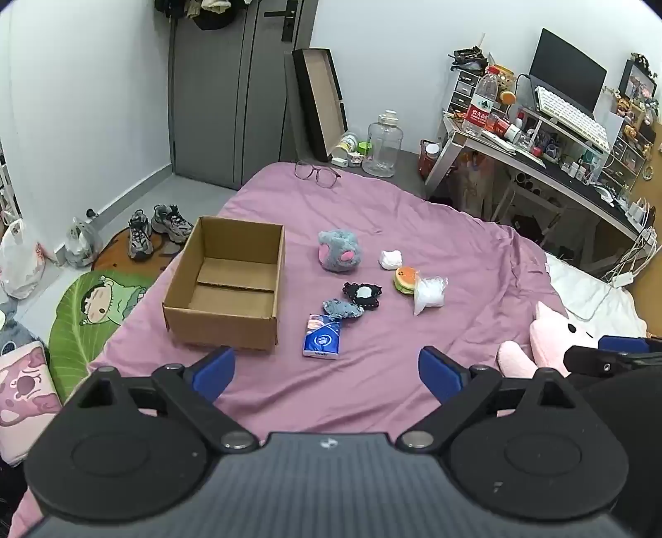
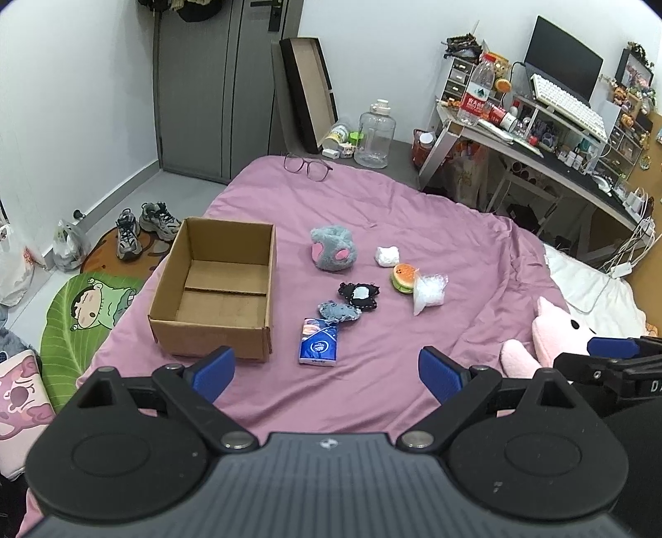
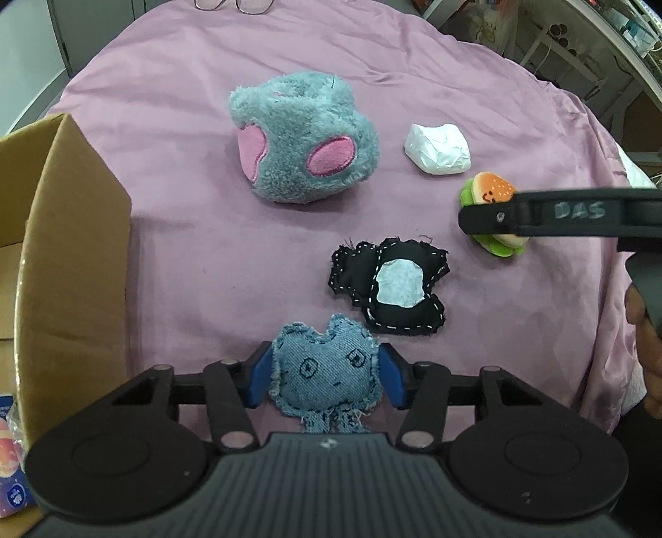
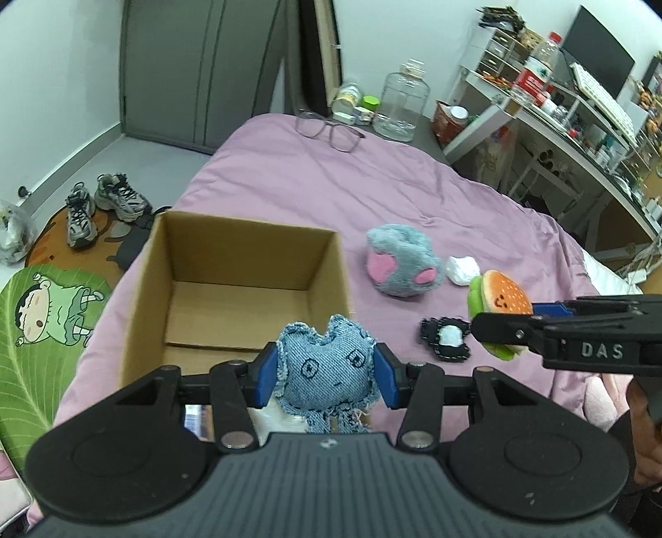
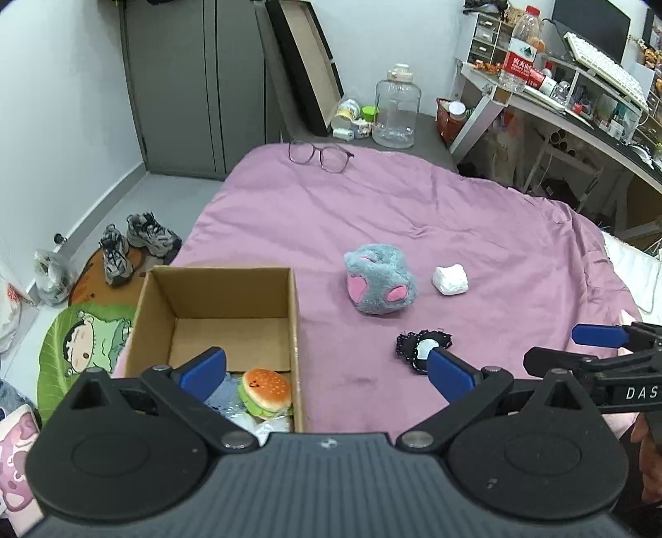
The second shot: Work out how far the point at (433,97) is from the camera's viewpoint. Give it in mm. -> 1045 millimetres
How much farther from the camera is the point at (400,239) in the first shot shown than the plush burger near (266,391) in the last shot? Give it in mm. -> 425 millimetres
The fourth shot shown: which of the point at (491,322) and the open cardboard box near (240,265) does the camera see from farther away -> the open cardboard box near (240,265)
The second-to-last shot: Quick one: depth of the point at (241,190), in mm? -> 401 millimetres
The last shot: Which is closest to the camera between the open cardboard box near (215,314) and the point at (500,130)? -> the open cardboard box near (215,314)
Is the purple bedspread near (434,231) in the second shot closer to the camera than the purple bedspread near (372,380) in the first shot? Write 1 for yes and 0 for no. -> 0
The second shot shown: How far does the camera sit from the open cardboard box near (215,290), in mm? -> 482 millimetres
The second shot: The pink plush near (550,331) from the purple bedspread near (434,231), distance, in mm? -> 356 millimetres
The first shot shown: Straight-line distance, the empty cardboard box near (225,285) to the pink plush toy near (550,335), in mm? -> 614 millimetres
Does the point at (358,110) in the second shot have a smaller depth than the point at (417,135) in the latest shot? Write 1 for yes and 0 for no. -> 0
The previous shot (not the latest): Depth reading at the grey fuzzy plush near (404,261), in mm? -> 328 millimetres
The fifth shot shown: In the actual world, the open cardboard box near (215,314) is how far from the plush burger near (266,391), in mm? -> 123 millimetres
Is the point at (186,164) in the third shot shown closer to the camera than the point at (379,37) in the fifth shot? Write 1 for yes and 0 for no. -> 1
